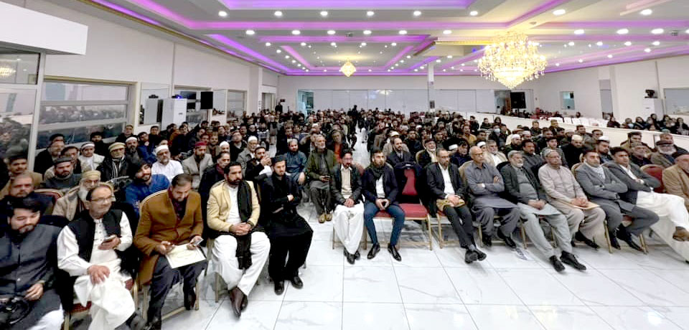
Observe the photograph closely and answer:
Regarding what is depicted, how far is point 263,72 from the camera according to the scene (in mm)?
13656

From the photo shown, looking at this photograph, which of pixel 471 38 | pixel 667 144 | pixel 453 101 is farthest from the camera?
pixel 453 101

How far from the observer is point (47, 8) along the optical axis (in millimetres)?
4609

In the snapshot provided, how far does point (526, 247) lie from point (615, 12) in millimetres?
6048

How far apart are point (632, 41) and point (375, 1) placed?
8647 millimetres

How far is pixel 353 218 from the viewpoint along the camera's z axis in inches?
126

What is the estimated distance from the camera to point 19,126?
3230 mm

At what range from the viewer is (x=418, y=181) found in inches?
145

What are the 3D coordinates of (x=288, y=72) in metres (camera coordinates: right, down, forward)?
(-3.21, -5.29, 15.70)

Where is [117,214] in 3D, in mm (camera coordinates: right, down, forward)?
(-1701, 374, 2064)

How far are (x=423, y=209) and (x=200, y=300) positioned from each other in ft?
8.22

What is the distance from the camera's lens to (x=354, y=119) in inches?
525

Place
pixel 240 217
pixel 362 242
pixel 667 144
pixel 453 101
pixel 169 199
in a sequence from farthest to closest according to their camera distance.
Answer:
pixel 453 101
pixel 667 144
pixel 362 242
pixel 240 217
pixel 169 199

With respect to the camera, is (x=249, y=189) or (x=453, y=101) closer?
(x=249, y=189)

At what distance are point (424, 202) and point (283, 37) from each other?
20.3 ft

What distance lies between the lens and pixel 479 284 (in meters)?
2.67

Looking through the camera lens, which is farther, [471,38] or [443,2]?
[471,38]

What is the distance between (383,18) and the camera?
5.77m

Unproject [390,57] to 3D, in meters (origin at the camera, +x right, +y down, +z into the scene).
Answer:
(1.87, -4.43, 11.30)

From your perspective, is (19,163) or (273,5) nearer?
(19,163)

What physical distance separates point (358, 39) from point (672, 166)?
6677mm

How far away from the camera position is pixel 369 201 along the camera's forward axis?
11.5 ft

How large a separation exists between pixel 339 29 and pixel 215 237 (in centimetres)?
564
